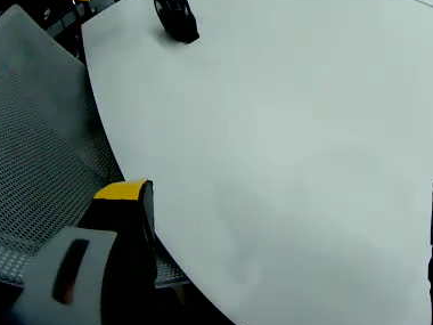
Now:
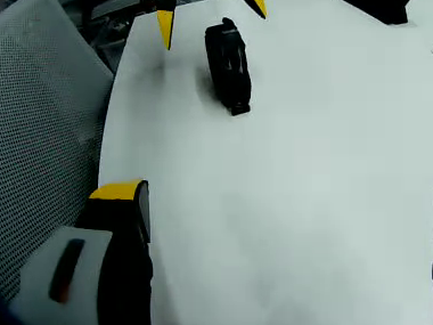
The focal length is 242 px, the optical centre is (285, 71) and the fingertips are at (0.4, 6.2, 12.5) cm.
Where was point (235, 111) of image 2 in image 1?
[188, 41]
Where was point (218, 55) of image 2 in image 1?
[166, 8]
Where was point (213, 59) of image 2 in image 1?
[164, 10]
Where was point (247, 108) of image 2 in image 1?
[197, 35]
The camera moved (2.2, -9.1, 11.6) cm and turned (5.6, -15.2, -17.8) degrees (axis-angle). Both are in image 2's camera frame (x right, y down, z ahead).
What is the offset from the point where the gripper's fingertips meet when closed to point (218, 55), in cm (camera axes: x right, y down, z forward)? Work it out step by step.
Same point in image 1: (166, 8)
Lens distortion: too large to triangulate
Estimated depth: about 27.6 cm
Right of the camera: about -7.9 cm
Down from the camera: about -1.9 cm
Offset = (right, down, depth) - fingertips = (-7.9, -1.9, 27.6) - (0.4, 6.2, 12.5) = (-8.3, -8.1, 15.1) cm
If I closed now, would that point be between the fingertips? no
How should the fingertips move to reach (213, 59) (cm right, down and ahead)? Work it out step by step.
Same point in image 1: (164, 10)
Lens distortion: too large to triangulate
Estimated depth: about 28.3 cm
Right of the camera: about -8.6 cm
Down from the camera: about -1.4 cm
Offset = (right, down, depth) - fingertips = (-8.6, -1.4, 28.3) - (0.4, 6.2, 12.5) = (-9.0, -7.6, 15.8) cm
If I closed now, would that point be between the fingertips? no
